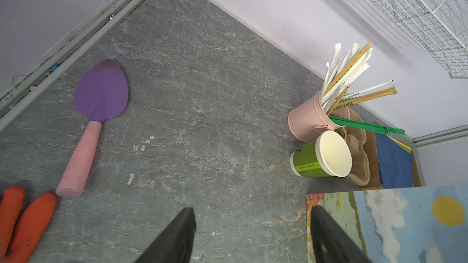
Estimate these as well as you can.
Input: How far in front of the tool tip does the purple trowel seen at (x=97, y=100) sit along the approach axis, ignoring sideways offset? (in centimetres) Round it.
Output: around 22 centimetres
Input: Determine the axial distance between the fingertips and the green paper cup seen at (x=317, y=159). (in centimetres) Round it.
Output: around 21 centimetres
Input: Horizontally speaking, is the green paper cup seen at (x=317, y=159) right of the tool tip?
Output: yep
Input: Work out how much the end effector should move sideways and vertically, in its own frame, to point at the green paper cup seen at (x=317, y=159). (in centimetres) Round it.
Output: right by 14 centimetres, down by 13 centimetres
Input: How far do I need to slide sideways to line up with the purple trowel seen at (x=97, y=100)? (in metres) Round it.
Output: left by 0.25 metres
